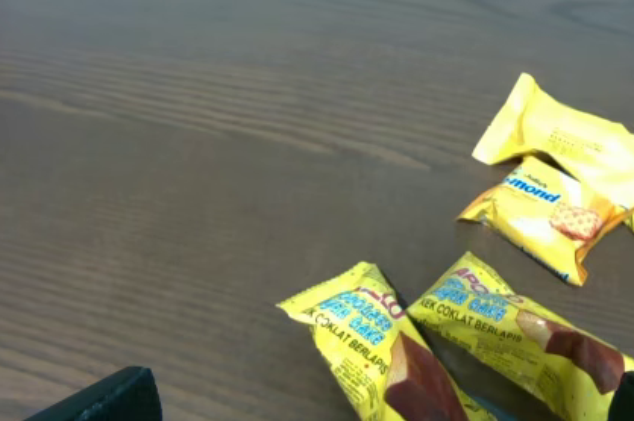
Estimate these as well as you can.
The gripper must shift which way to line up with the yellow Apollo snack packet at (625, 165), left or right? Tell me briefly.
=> Measured against the claw, the yellow Apollo snack packet at (625, 165) lies right.
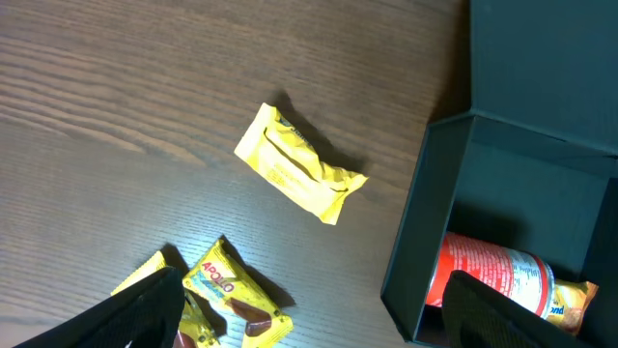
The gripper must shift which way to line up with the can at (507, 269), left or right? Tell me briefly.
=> Measured against the claw, the can at (507, 269) lies right.
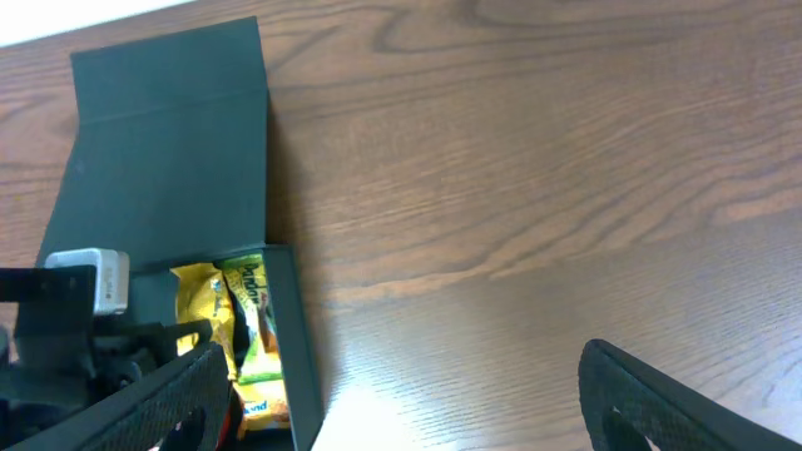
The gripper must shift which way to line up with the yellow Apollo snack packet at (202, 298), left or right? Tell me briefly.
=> Measured against the claw, the yellow Apollo snack packet at (202, 298) lies left.
